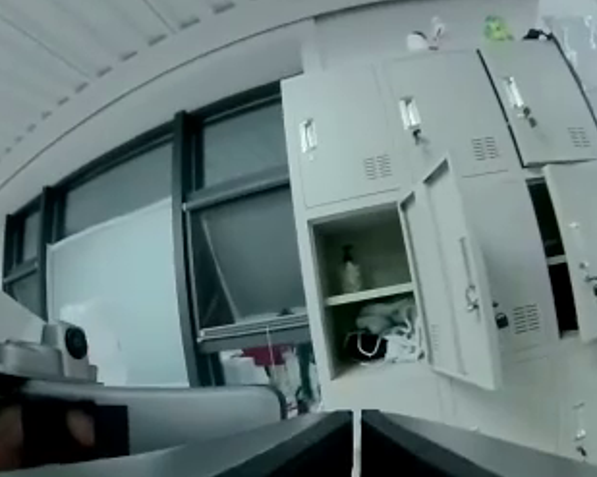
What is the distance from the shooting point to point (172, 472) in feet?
0.195

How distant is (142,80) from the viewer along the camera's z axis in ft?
5.770

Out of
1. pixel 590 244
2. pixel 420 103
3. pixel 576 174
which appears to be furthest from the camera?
pixel 420 103

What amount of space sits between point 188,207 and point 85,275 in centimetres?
115.4

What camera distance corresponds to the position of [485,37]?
0.787 m

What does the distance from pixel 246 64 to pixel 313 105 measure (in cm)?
110.4

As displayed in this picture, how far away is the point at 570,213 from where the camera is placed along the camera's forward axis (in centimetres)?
49.4

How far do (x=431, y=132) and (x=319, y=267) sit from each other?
18.63 inches

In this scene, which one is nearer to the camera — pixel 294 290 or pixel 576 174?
pixel 576 174

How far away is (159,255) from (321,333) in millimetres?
1534

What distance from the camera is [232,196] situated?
5.559 feet

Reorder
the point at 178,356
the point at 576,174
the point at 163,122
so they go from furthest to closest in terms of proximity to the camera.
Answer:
1. the point at 163,122
2. the point at 178,356
3. the point at 576,174

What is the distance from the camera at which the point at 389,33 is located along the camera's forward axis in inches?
52.67

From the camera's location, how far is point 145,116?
1.951 m

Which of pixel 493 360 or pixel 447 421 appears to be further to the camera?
pixel 447 421

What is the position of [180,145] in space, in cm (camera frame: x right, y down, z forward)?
(-76.9, -60.1, 187.2)

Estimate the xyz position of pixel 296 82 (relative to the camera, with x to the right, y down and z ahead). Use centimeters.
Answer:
(-1.8, -48.8, 87.8)

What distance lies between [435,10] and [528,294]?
5.222ft

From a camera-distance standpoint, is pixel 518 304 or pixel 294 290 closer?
pixel 518 304

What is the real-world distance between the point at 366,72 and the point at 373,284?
0.707 m

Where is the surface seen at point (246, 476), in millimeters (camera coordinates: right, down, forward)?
(-15, 58, 60)

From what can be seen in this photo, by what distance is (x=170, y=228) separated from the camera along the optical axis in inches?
74.31

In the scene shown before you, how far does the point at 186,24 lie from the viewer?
1615mm
